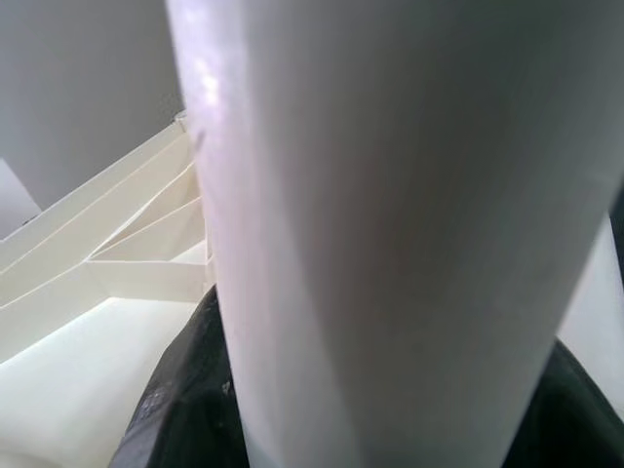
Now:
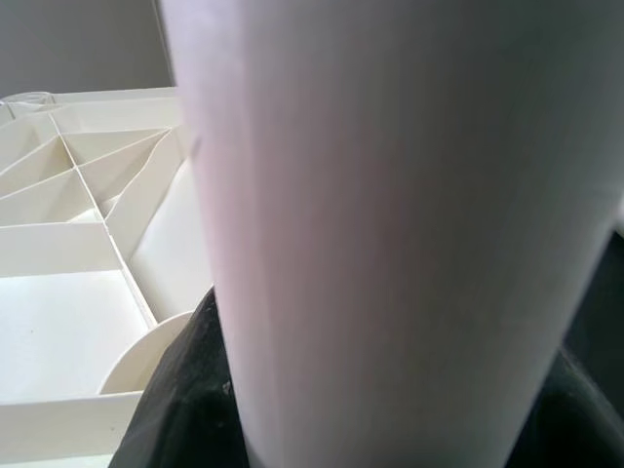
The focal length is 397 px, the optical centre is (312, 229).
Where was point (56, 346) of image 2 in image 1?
hidden
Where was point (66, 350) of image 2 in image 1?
hidden
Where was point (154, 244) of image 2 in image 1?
hidden
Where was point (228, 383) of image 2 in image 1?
on the gripper
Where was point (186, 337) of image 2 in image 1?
on the gripper
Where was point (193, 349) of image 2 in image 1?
on the gripper
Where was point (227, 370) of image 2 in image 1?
on the gripper
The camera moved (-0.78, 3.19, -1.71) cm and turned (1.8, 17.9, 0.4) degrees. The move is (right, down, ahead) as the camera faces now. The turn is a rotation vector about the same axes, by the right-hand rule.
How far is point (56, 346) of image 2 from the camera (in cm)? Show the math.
Same point in image 1: hidden, so can't triangulate
Depth by eye ≈ 19.5 cm
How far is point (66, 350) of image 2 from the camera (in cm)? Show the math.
Same point in image 1: hidden, so can't triangulate
Depth by eye ≈ 19.1 cm
